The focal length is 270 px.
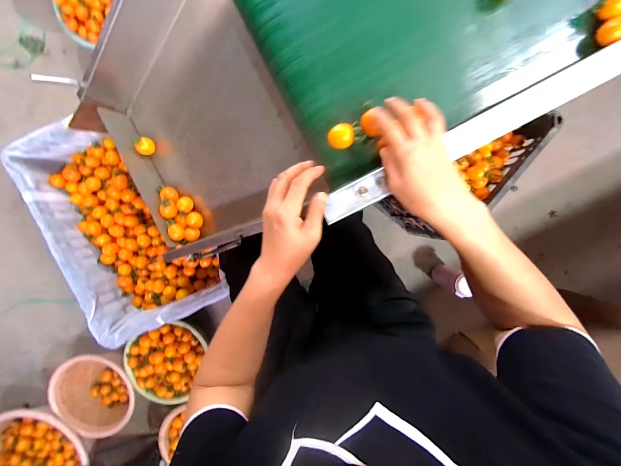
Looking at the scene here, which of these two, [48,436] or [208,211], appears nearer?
[208,211]

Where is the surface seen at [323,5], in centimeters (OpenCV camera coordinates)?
(1.8, -31.2, 36.4)

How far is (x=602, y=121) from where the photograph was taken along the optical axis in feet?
2.73

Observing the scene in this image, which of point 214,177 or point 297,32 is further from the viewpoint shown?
point 214,177

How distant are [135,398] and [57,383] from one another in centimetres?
25.6

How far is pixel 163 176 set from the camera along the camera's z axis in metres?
0.54

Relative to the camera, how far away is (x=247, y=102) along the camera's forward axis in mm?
428

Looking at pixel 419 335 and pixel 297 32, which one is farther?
pixel 419 335

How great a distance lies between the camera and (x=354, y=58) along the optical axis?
1.195ft

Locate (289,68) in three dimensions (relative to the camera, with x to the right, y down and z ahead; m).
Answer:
(-0.029, -0.225, 0.363)

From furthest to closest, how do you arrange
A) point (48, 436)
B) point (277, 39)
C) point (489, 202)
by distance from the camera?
point (48, 436) > point (489, 202) > point (277, 39)

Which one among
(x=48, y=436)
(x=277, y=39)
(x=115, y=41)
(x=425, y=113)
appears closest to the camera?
(x=425, y=113)

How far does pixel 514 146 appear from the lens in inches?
24.72

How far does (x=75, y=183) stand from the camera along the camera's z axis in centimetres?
66.0

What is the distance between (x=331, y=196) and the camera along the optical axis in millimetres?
340

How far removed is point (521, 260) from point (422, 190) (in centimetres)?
13.8

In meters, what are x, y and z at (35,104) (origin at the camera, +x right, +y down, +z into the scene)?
(-0.878, -0.410, 0.847)

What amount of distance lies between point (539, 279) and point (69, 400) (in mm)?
1254

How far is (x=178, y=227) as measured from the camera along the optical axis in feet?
1.65

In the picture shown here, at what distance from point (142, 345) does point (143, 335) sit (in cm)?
2.6

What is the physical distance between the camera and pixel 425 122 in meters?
0.30

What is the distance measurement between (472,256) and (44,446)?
1333mm

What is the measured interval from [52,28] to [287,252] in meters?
1.20
